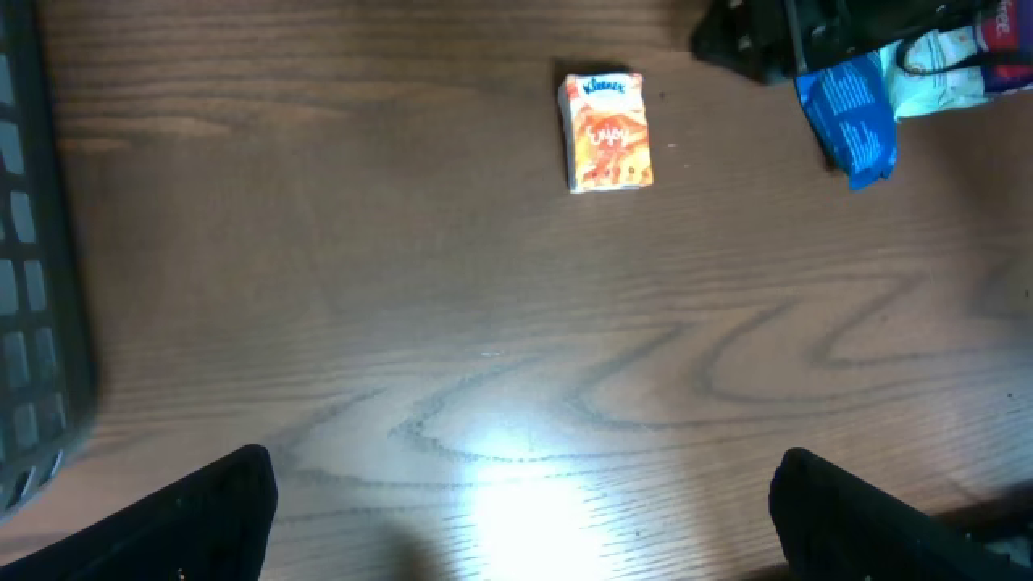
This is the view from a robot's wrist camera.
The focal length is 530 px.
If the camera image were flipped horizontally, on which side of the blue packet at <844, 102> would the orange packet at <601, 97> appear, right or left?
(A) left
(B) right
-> B
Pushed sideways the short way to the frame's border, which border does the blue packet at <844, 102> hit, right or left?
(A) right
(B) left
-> A
